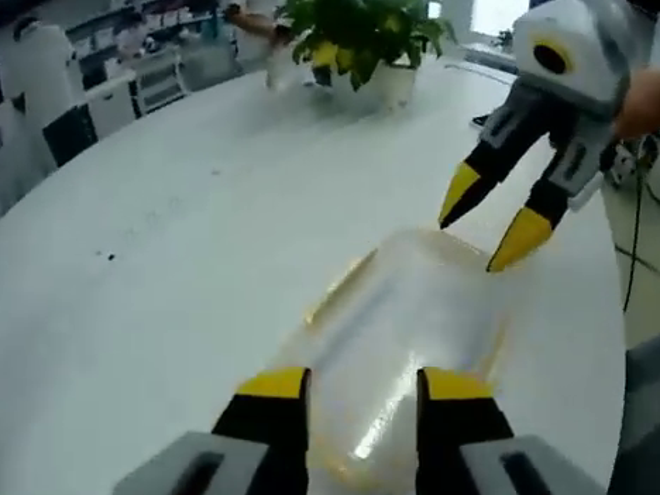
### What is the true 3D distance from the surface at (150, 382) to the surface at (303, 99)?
about 692 millimeters

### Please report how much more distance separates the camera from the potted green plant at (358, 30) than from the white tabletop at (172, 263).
about 148 millimeters

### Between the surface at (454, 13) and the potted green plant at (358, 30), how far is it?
about 5561 millimeters

